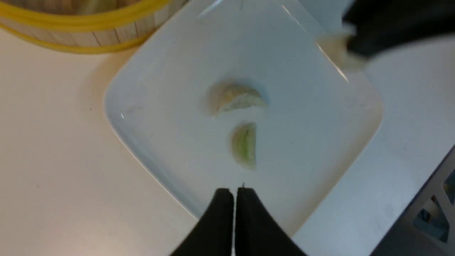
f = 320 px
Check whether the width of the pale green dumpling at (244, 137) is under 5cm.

yes

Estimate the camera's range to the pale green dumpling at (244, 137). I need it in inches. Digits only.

13.3

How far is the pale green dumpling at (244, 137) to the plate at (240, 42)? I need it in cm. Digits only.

10.3

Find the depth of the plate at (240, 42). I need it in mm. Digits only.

347

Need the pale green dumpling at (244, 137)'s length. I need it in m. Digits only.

0.045

